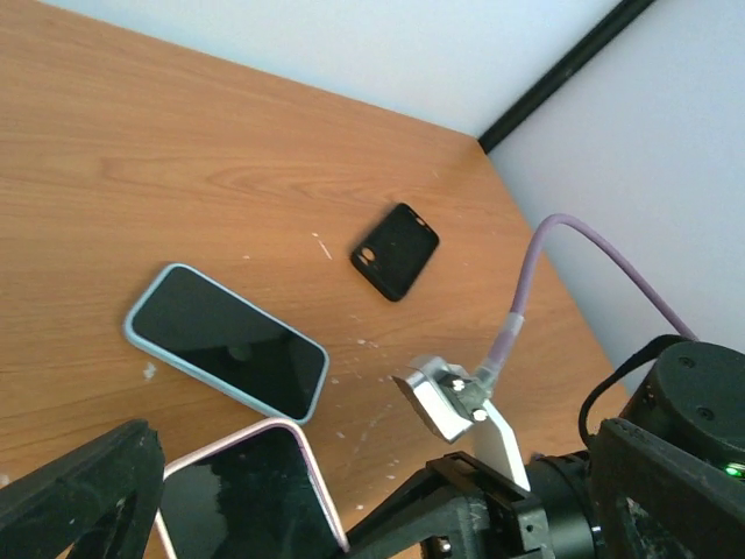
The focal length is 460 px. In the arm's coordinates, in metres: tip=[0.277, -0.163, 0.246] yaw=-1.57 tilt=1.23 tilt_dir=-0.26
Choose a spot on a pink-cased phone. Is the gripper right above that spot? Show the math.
Pink-cased phone: pixel (239, 495)
Spot straight below the gripper: below the image
Gap right in the image ≈ 0.028 m
Gap up in the image ≈ 0.030 m
Image right, in the arm's axes = (cos(yaw), sin(yaw)) = (cos(-1.57), sin(-1.57)) = (0.001, -1.000)
Image up, in the arm's axes = (-sin(yaw), cos(yaw)) = (1.000, 0.001)
Move = gap right × image right + gap up × image up = 0.028 × (0.001, -1.000) + 0.030 × (1.000, 0.001) = (0.030, -0.028) m
Target = tip + move = (0.277, -0.163) + (0.030, -0.028) = (0.307, -0.191) m
Distance to move = √(0.030² + (-0.028)²) = 0.041 m
Lined up (within 0.02 m)? 0.041 ≥ 0.02, so no
